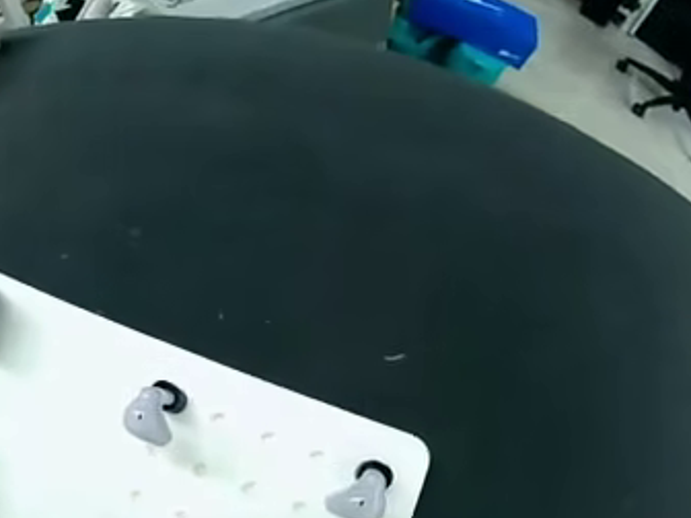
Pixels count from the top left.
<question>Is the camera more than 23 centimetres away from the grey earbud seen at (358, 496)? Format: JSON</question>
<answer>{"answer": false}</answer>
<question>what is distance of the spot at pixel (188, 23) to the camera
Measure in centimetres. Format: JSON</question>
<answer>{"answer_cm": 28.1}</answer>
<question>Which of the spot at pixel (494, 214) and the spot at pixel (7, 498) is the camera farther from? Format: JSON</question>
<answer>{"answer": "spot at pixel (494, 214)"}</answer>
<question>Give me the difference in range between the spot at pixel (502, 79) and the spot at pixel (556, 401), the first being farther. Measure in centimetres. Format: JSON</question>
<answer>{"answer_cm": 136.7}</answer>
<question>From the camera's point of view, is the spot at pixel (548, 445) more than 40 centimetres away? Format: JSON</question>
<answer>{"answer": false}</answer>
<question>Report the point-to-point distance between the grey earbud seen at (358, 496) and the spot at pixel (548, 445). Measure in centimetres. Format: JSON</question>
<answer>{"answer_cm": 9.9}</answer>
